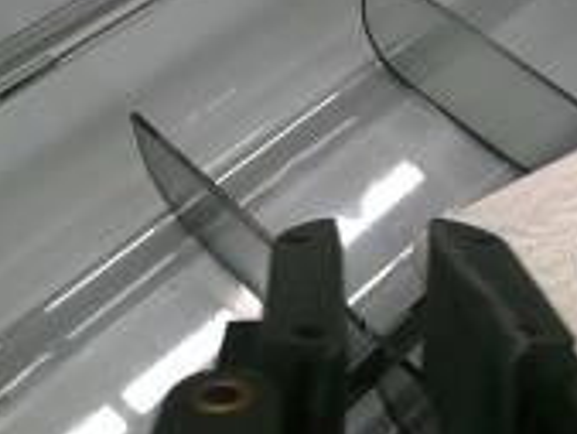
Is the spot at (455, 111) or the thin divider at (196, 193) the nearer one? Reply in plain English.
The thin divider at (196, 193) is nearer.
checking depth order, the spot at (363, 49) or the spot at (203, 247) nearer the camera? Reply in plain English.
The spot at (203, 247).
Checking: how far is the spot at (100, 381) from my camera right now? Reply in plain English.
I'd estimate 5.2 in.
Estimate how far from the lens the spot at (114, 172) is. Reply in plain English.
The spot at (114, 172) sits about 6.2 in away.
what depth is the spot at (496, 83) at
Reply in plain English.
It's about 5.7 in away.
